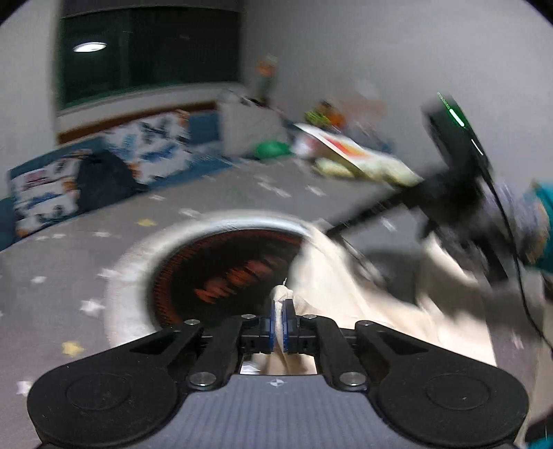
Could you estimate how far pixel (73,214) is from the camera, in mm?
1112 mm

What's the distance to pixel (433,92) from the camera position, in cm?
127.5 cm

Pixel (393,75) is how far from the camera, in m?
1.435 m

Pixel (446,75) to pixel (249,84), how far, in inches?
83.6 in

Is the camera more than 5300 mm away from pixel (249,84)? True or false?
False

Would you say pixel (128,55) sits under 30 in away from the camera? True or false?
False

